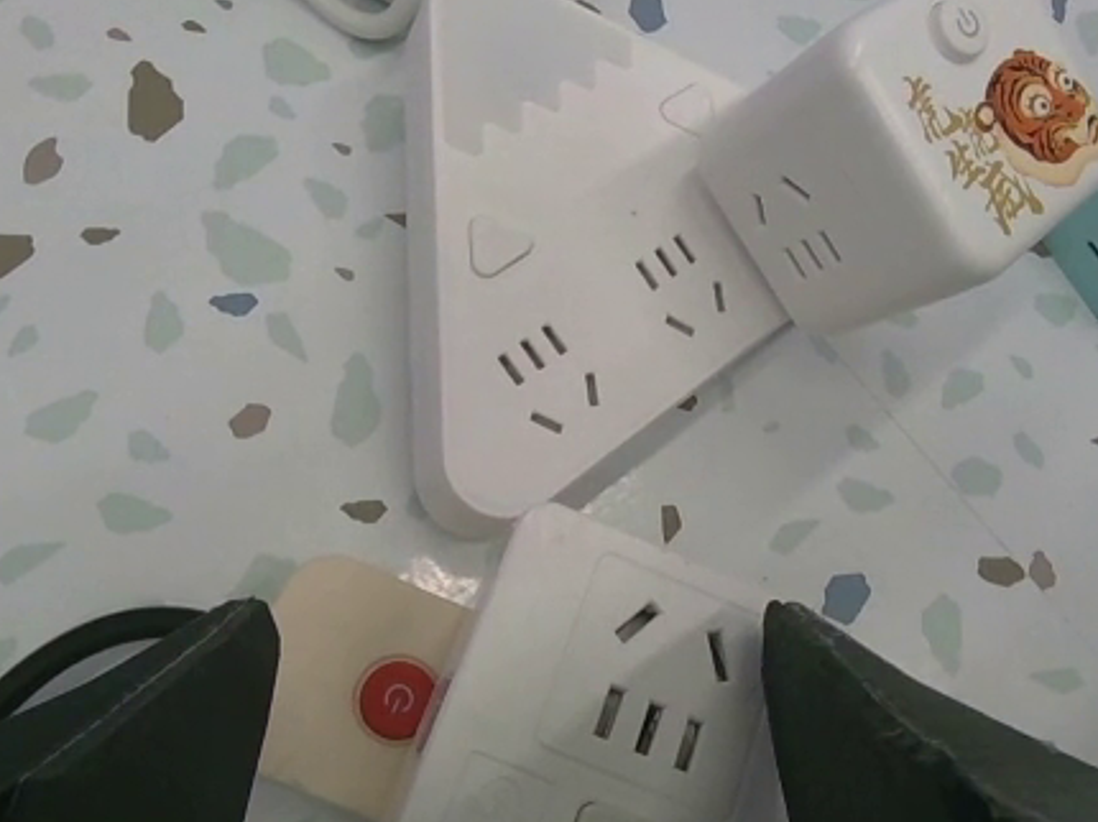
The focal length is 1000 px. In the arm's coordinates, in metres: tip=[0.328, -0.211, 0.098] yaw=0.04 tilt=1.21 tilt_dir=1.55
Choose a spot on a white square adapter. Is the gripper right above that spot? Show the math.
White square adapter: at (591, 795)
Going straight down, the gripper lands at: (515, 621)
Gap right in the picture ≈ 0.010 m
Gap up in the picture ≈ -0.025 m
Picture right, in the arm's axes = (cos(yaw), sin(yaw)) = (cos(0.04), sin(0.04)) = (0.999, 0.040)
Picture up, in the arm's axes = (-sin(yaw), cos(yaw)) = (-0.040, 0.999)
Move = gap right * picture right + gap up * picture up = 0.010 * (0.999, 0.040) + (-0.025) * (-0.040, 0.999) = (0.011, -0.025) m
New position = tip + move = (0.328, -0.211) + (0.011, -0.025) = (0.339, -0.236) m
Distance to move = sqrt(0.011^2 + (-0.025)^2) = 0.027 m
Lined up (within 0.02 m)? 0.027 >= 0.02, so no
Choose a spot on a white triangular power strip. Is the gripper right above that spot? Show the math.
White triangular power strip: at (586, 284)
Going straight down, the gripper lands at: (515, 621)
Gap right in the picture ≈ 0.021 m
Gap up in the picture ≈ 0.088 m
Picture right, in the arm's axes = (cos(yaw), sin(yaw)) = (cos(0.04), sin(0.04)) = (0.999, 0.040)
Picture up, in the arm's axes = (-sin(yaw), cos(yaw)) = (-0.040, 0.999)
Move = gap right * picture right + gap up * picture up = 0.021 * (0.999, 0.040) + 0.088 * (-0.040, 0.999) = (0.017, 0.089) m
New position = tip + move = (0.328, -0.211) + (0.017, 0.089) = (0.345, -0.122) m
Distance to move = sqrt(0.017^2 + 0.089^2) = 0.091 m
Lined up (within 0.02 m)? 0.091 >= 0.02, so no
